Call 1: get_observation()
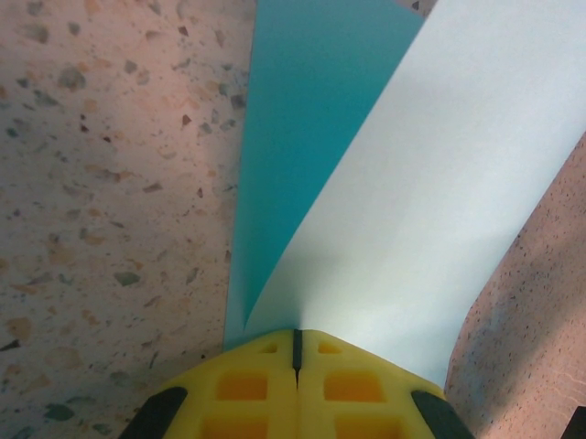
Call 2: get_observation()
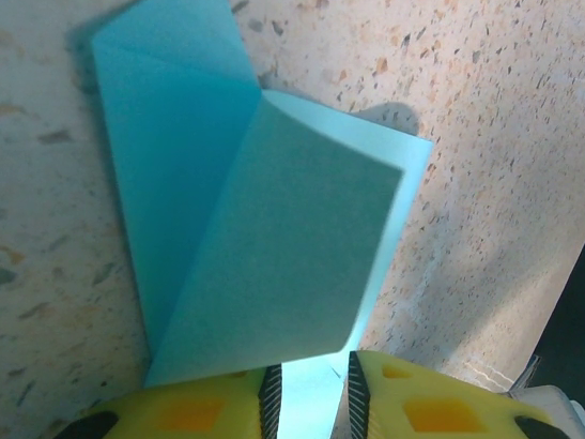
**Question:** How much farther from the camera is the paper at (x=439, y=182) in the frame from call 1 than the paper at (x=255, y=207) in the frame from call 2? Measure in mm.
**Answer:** 47 mm

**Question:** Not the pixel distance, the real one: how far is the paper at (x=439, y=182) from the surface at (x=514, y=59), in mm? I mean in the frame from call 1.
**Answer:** 55 mm

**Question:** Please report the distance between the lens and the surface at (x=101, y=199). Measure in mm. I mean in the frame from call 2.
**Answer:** 54 mm

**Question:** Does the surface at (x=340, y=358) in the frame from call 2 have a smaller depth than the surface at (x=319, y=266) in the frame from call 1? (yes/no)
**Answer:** no

